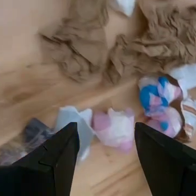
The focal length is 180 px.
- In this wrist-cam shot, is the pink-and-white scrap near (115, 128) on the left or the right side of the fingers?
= right
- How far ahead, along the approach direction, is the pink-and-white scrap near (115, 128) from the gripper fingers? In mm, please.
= 91
